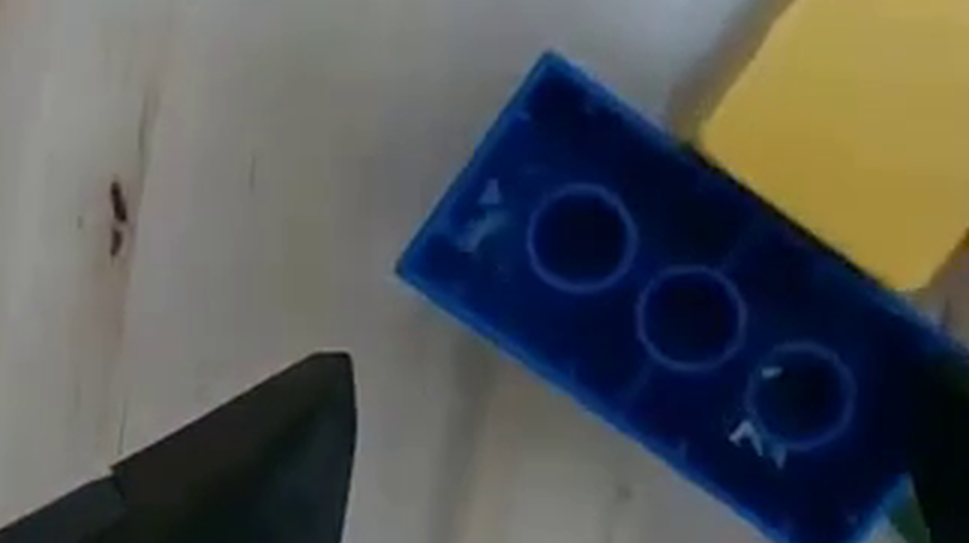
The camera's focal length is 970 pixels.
sideways and up-down end effector shift to the blue block seen at (688, 316)	0.007 metres right / 0.006 metres up
the blue block seen at (688, 316) depth estimate	0.114 metres
